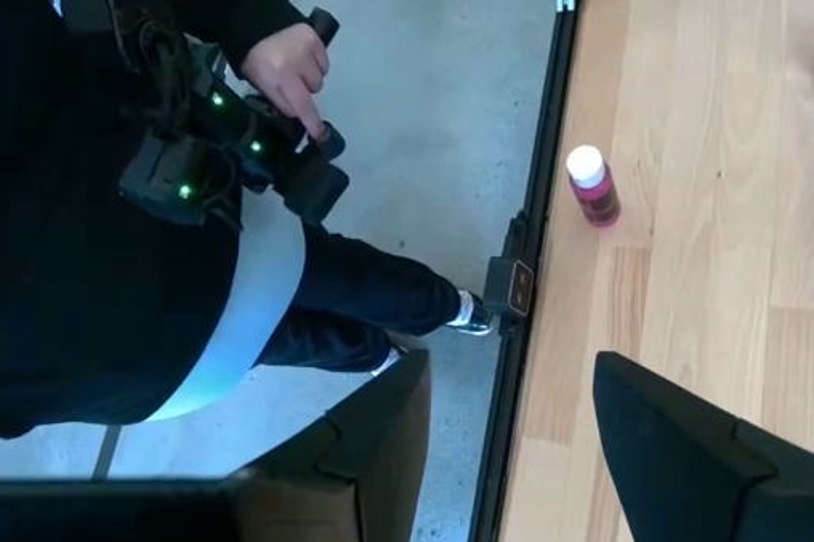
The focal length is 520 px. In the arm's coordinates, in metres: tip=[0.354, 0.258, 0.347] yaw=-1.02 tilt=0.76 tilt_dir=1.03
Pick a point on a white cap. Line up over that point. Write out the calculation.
White cap: pixel (585, 161)
Going straight down, the gripper lands at: (656, 425)
Gap right in the picture ≈ -0.025 m
Gap up in the picture ≈ 0.192 m
Picture right, in the arm's axes = (cos(yaw), sin(yaw)) = (cos(-1.02), sin(-1.02)) = (0.523, -0.852)
Picture up, in the arm's axes = (-sin(yaw), cos(yaw)) = (0.852, 0.523)
Move = gap right × picture right + gap up × picture up = -0.025 × (0.523, -0.852) + 0.192 × (0.852, 0.523) = (0.151, 0.122) m
Goal = tip + move = (0.354, 0.258) + (0.151, 0.122) = (0.505, 0.380) m
Distance to move = √(0.151² + 0.122²) = 0.194 m
Lined up before the move (within 0.02 m)? 0.194 ≥ 0.02, so no
